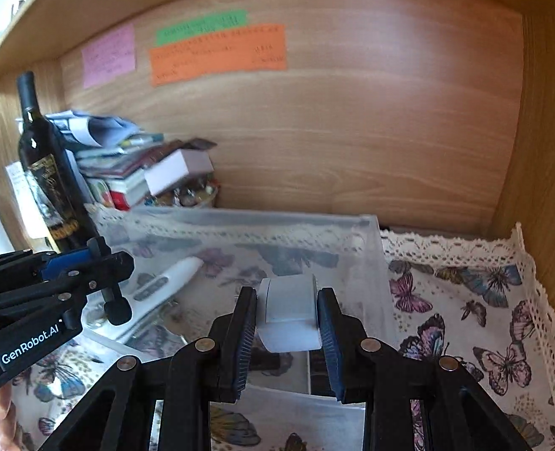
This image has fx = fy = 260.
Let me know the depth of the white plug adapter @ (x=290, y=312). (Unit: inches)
4.4 in

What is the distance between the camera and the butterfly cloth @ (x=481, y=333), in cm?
16.9 cm

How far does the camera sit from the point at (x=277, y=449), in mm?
123 mm

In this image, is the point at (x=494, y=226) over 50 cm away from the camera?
no

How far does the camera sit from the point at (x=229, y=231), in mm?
313 mm

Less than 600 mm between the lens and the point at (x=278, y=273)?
yes

